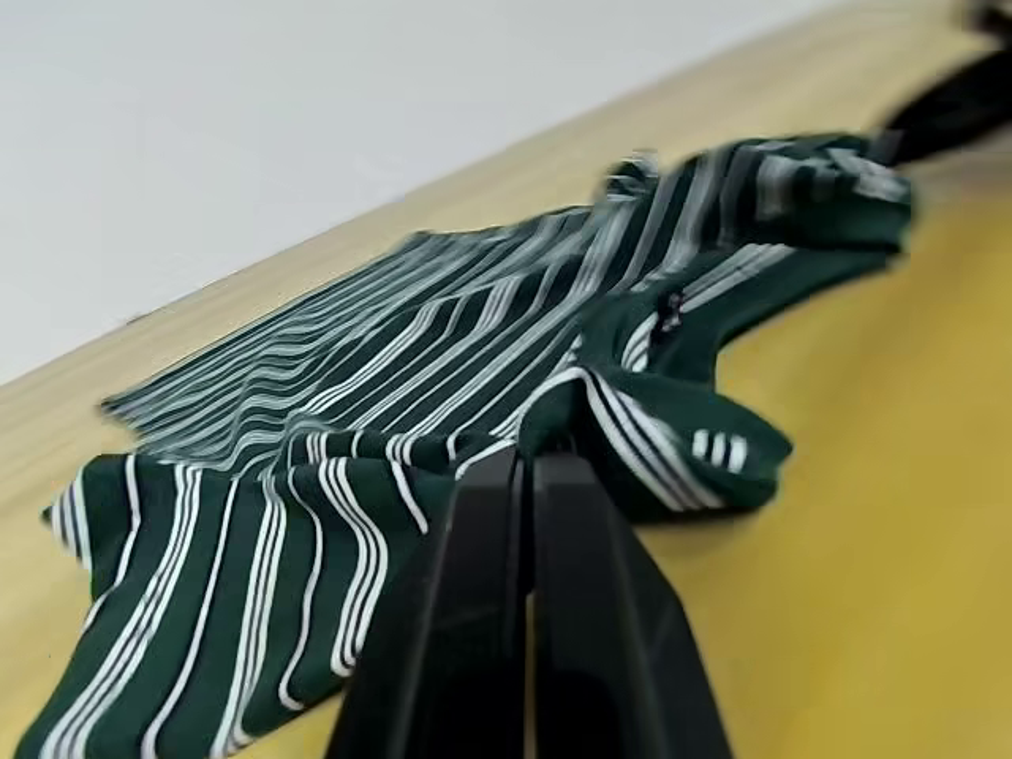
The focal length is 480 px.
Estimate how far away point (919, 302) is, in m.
0.15
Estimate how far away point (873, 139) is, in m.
0.22
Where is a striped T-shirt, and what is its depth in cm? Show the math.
Position in the image: (307, 446)
Edges: (94, 600), (908, 220)
Apparent size = √((908 - 94)² + (600 - 220)²) = 898 px
Actual size ≈ 31.1 cm
Distance = focal length × actual size / apparent size = 480 × 31.1 / 898 = 16.6 cm
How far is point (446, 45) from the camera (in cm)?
62.1
